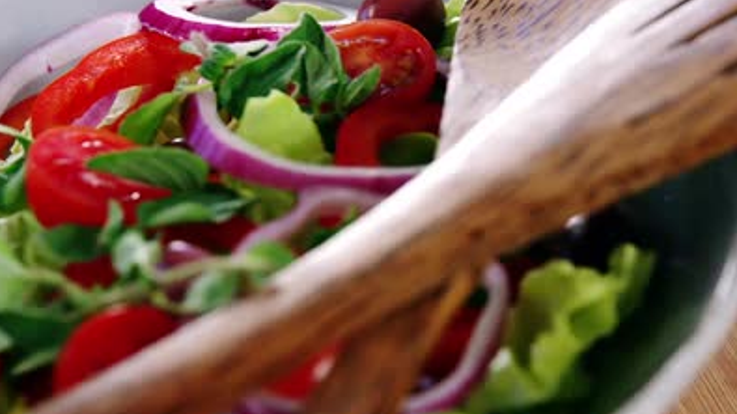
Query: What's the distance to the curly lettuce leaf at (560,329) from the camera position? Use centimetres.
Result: Its depth is about 40.8 cm.
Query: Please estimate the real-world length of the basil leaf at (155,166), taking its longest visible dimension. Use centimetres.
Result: 3.1 cm, roughly.
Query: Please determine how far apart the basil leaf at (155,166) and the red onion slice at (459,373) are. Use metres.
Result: It comes to 0.101 m.
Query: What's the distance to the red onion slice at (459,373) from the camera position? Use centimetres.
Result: It's 40.9 cm away.
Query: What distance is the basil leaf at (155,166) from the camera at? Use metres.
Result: Looks like 0.454 m.
